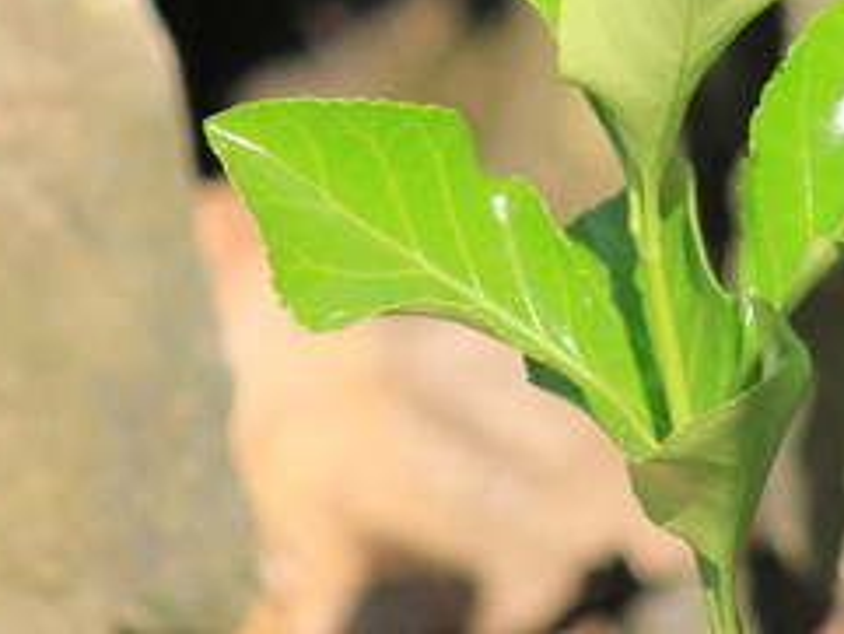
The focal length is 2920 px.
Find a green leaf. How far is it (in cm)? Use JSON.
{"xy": [425, 239], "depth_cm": 31.4}
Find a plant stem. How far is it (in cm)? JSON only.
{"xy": [660, 299], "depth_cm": 31.6}
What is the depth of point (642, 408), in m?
0.322
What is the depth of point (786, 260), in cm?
31.7
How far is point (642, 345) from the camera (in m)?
0.327
